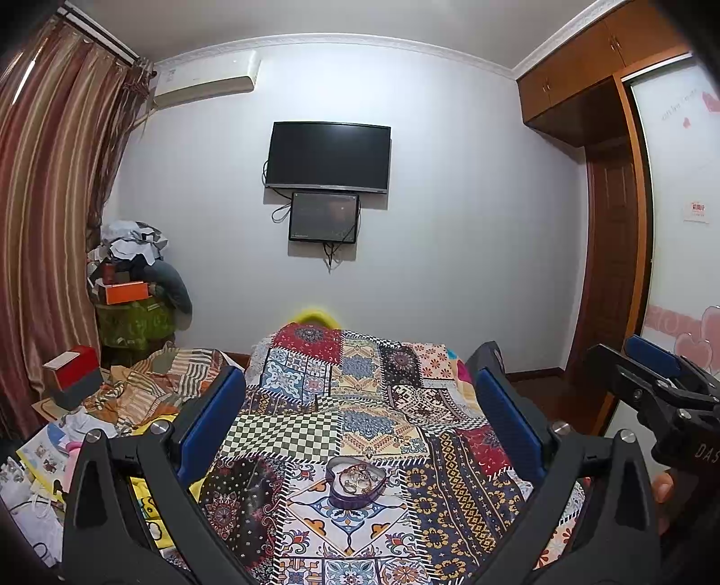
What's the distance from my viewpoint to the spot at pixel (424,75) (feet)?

4.9 feet.

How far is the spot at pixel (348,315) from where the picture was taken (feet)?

5.7 feet.

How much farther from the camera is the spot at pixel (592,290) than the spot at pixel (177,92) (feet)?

1.1 feet.

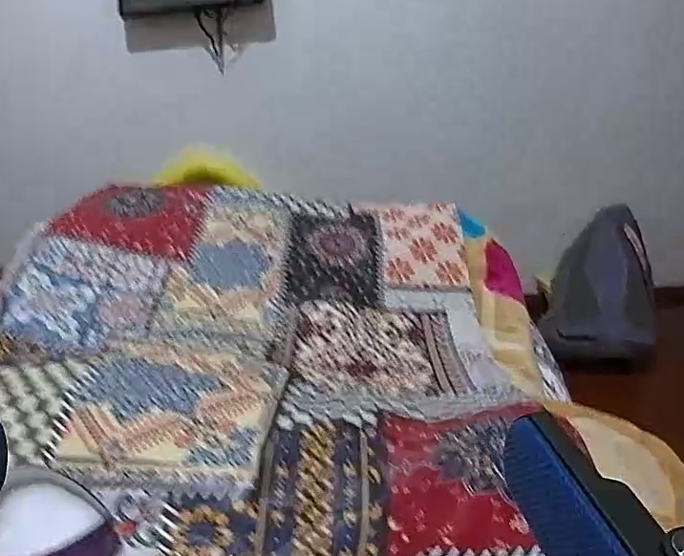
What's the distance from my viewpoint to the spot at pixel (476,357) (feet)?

2.4 feet.

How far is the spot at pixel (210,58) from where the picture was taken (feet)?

4.9 feet.

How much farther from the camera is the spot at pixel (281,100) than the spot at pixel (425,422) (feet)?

3.6 feet.

